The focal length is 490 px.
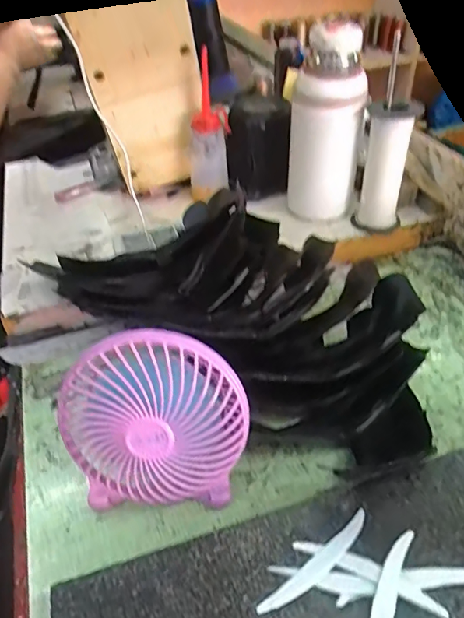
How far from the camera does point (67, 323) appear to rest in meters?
0.526

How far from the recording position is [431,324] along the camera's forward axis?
1.690ft

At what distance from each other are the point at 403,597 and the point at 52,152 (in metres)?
0.852

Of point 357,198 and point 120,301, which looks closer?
point 120,301

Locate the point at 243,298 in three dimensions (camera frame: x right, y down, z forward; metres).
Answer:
(0.012, -0.011, 0.514)

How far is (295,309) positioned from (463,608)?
0.257 metres

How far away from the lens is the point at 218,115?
63.0 centimetres

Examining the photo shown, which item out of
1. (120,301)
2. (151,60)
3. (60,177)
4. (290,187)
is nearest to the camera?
(120,301)

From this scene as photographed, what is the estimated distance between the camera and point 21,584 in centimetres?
34.5

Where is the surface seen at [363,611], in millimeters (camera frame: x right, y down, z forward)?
(76, 176, 286)

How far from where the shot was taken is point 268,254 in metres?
0.526

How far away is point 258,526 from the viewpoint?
1.092ft

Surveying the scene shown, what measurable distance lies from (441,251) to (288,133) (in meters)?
0.240

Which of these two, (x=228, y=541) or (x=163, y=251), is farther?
(x=163, y=251)

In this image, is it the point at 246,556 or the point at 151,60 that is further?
the point at 151,60

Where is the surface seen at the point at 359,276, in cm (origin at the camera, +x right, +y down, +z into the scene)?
(12.5, -3.2, 48.4)

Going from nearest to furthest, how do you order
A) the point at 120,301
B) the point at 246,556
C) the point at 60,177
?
1. the point at 246,556
2. the point at 120,301
3. the point at 60,177

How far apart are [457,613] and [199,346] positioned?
220mm

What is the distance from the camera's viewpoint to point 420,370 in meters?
0.469

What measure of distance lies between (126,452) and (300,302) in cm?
21.4

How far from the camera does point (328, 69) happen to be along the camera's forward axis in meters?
0.526

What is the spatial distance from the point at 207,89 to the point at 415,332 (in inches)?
15.16

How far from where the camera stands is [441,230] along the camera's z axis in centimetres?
63.2
